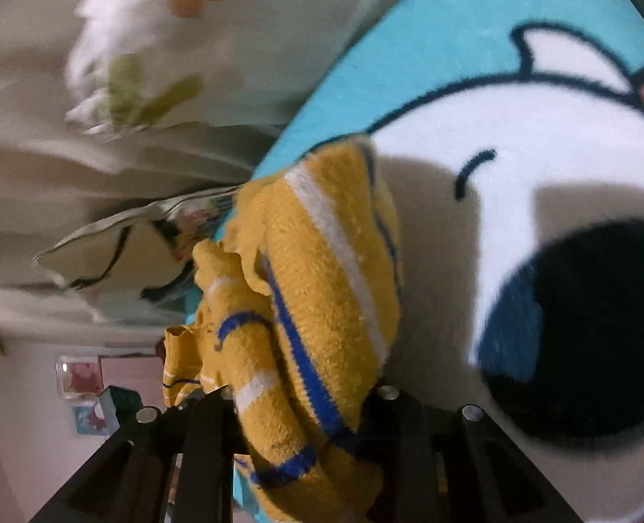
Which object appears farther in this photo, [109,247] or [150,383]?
[150,383]

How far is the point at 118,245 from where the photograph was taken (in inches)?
11.81

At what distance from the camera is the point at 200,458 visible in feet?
0.159

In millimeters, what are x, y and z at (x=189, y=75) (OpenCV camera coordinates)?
(-95, -138, 159)

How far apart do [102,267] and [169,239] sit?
0.349ft

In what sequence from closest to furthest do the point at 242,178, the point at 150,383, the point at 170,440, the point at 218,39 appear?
the point at 170,440, the point at 218,39, the point at 242,178, the point at 150,383

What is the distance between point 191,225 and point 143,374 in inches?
66.47

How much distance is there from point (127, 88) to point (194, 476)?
0.747 ft

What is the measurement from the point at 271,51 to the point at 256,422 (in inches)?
8.70

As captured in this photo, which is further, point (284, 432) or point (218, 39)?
point (218, 39)

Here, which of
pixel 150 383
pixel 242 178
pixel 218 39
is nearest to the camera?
pixel 218 39

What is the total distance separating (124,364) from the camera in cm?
145.9

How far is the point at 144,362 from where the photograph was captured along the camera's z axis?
1.523 metres

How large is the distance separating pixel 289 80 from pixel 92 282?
35.8cm

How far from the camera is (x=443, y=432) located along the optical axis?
0.065 metres

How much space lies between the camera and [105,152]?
0.230 metres

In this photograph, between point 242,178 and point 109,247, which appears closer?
point 109,247

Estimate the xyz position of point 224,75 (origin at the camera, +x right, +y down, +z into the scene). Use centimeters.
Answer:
(-7.2, -14.3, 17.4)

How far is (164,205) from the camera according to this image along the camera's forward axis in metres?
0.321

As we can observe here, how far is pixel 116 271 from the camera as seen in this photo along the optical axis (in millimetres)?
317

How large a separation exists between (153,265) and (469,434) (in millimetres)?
417

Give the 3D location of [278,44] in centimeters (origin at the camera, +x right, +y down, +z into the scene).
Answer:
(-2.9, -15.7, 15.9)

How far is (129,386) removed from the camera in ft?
4.594
